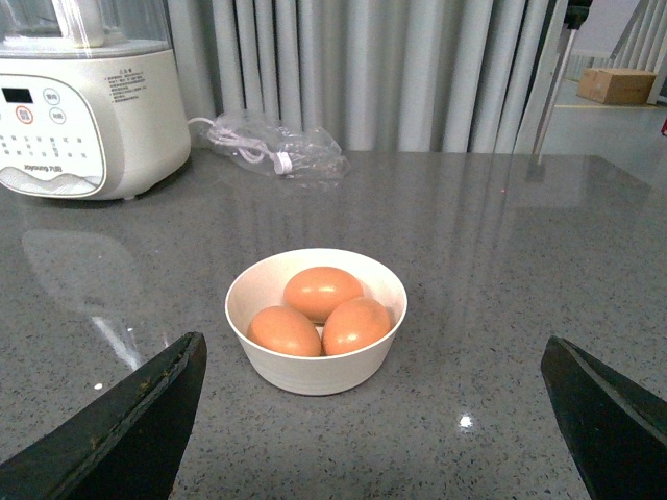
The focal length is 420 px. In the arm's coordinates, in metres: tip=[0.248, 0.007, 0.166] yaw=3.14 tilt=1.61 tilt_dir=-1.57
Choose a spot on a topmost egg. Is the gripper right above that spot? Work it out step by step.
Topmost egg: at (322, 293)
Spot straight below the gripper: below the image
Offset right in the image ≈ -0.019 m
Offset up in the image ≈ 0.166 m
Image right, in the arm's axes = (cos(yaw), sin(yaw)) = (cos(3.14), sin(3.14)) = (-1.000, 0.002)
Image up, in the arm's axes = (-sin(yaw), cos(yaw)) = (-0.002, -1.000)
Move = offset right * image right + offset up * image up = -0.019 * (-1.000, 0.002) + 0.166 * (-0.002, -1.000) = (0.019, -0.166) m
Target = tip + move = (0.248, 0.007) + (0.019, -0.166) = (0.267, -0.159) m
Length of the move = sqrt(0.019^2 + (-0.166)^2) = 0.167 m
Lined up (within 0.02 m)? 0.167 >= 0.02, so no
